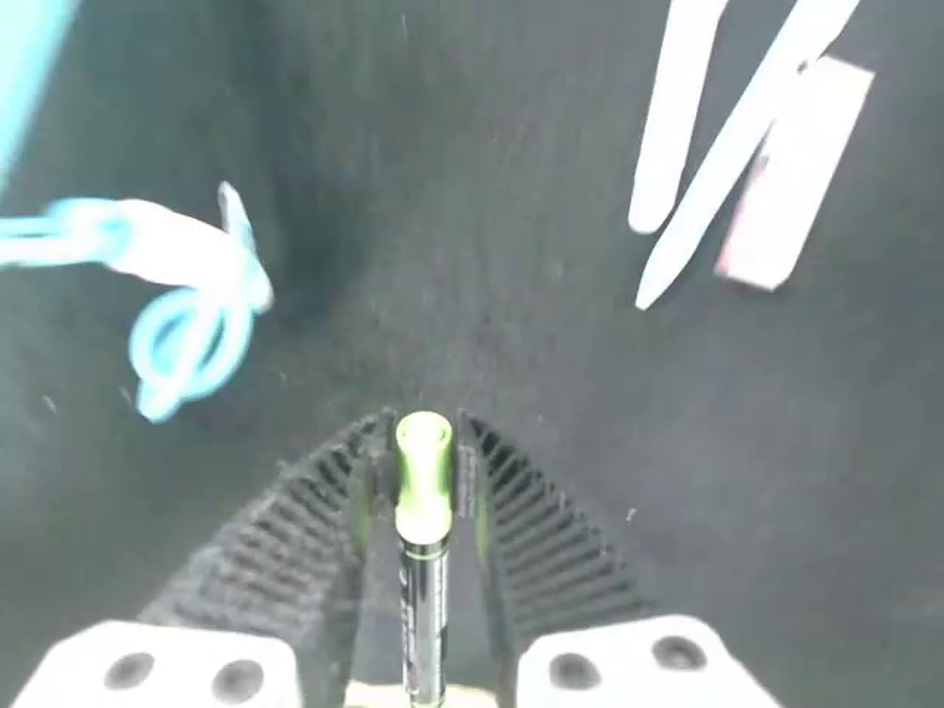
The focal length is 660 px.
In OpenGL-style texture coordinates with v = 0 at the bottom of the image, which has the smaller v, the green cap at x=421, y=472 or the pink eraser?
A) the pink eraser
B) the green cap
B) the green cap

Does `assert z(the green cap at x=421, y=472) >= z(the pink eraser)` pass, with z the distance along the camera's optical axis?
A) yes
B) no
B) no

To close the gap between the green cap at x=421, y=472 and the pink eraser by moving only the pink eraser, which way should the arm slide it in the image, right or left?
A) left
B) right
A) left

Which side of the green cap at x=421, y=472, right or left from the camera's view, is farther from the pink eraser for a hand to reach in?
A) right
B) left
B) left

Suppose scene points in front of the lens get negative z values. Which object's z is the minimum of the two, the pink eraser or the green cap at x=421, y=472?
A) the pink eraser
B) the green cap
A) the pink eraser

